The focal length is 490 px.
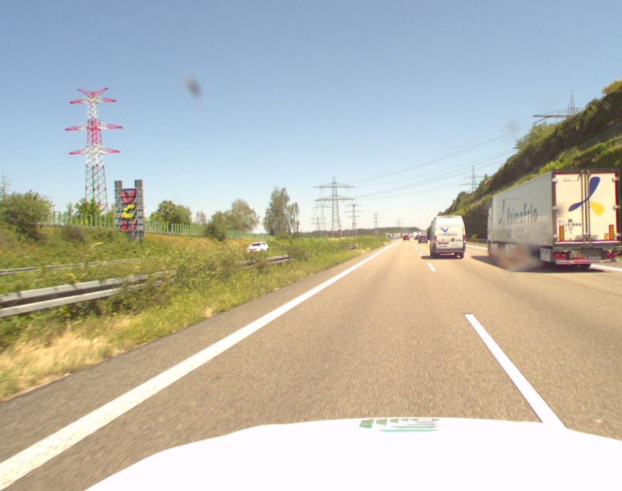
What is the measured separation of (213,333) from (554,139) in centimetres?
7072

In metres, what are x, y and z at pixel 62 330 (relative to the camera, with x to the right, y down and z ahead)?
(-3.71, 1.29, 8.41)

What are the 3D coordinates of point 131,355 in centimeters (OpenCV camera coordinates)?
(-229, 143, 708)

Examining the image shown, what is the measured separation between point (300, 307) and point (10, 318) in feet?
16.5

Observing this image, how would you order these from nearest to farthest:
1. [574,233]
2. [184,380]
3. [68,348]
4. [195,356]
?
[184,380]
[195,356]
[68,348]
[574,233]

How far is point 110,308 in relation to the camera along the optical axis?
374 inches

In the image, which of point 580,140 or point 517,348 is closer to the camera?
point 517,348

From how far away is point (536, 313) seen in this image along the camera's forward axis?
884 centimetres

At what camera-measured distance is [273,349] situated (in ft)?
22.9

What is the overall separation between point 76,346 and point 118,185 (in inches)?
1969

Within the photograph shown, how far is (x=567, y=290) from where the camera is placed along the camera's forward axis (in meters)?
12.2

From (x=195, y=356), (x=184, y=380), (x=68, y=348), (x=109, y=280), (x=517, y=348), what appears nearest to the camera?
(x=184, y=380)

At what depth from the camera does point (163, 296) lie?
11279 mm

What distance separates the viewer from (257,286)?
14.4m

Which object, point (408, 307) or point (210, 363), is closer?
point (210, 363)

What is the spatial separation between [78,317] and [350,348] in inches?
197

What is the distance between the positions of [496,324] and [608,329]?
5.69 feet

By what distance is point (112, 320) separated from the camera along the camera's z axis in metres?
9.14

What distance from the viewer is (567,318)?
812 cm

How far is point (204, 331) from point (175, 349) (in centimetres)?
121

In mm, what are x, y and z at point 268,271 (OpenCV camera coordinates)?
(-1391, 942, 18590)

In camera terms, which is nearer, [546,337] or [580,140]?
[546,337]

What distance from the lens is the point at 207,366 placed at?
6.19 m
